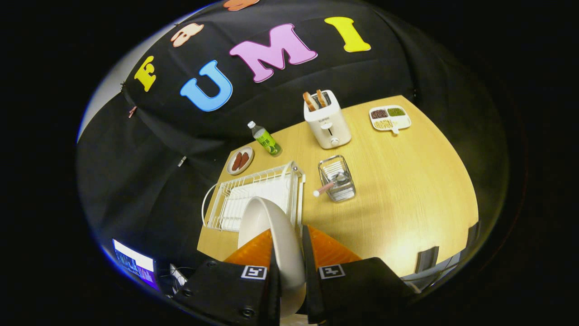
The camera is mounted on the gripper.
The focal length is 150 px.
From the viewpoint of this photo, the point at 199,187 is 95.7 centimeters away.
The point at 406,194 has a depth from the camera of 28.6 centimeters.
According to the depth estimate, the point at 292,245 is 10.2 centimeters from the camera.
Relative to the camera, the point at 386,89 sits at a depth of 59.2 centimeters.
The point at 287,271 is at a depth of 7.5 centimeters.
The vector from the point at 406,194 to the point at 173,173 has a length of 123.4 centimeters.
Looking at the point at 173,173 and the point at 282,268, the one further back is the point at 173,173.
